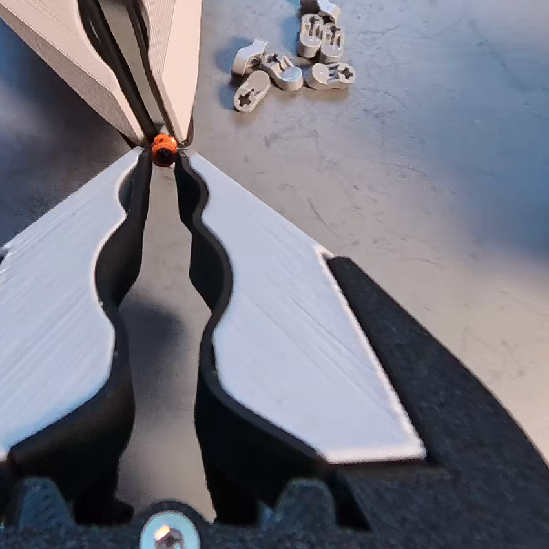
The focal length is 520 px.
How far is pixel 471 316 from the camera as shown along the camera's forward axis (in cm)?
17.7

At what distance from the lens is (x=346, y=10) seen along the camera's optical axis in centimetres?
18.9

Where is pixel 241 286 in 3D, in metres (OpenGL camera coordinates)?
(-0.007, -0.001, -0.092)

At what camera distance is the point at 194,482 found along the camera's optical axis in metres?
0.15

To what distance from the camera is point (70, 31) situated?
12.2 centimetres

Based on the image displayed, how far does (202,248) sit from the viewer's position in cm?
10.3

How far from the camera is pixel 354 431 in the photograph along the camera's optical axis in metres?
0.07

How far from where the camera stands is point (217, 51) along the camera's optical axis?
179 mm

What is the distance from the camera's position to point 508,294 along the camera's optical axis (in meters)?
0.18

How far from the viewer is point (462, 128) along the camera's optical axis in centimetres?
18.8
